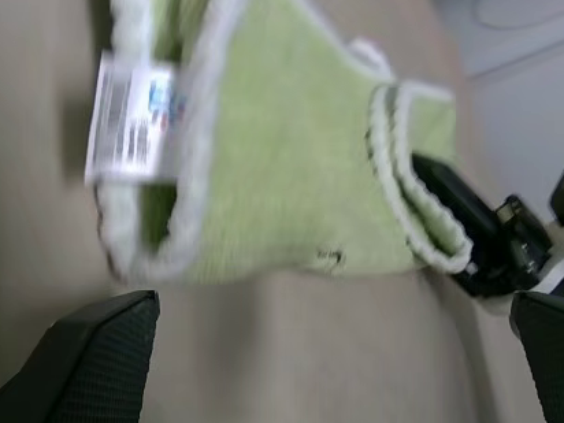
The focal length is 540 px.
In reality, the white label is 0.019 metres wide.
